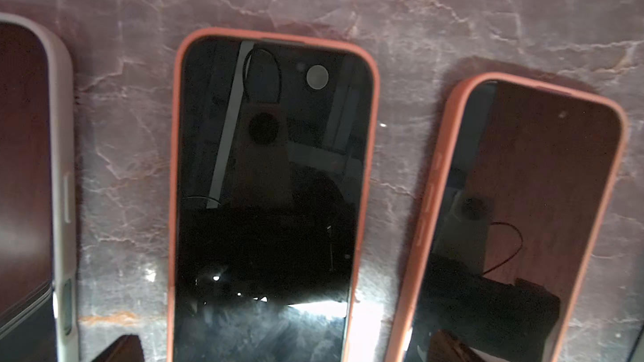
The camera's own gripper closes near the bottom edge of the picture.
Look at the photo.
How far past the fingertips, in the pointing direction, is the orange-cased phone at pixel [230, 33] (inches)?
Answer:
Approximately 2.2 in.
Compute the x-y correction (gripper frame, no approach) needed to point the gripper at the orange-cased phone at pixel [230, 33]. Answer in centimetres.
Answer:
Go 2.0 cm left and 8.3 cm up.
